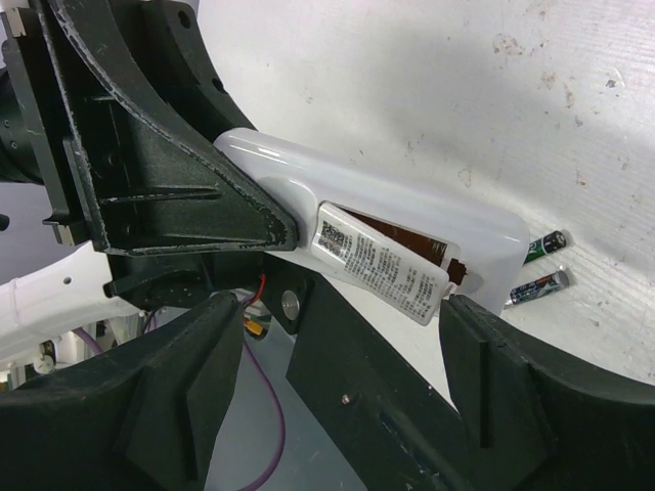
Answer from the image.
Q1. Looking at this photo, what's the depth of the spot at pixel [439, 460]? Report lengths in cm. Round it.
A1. 32 cm.

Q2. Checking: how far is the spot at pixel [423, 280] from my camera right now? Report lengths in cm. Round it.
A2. 16 cm.

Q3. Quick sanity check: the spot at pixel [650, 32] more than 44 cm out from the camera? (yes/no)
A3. No.

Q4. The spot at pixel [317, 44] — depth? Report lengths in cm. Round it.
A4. 39 cm.

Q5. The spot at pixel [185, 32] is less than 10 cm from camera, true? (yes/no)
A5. No.

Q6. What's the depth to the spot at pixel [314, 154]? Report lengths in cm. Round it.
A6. 18 cm.

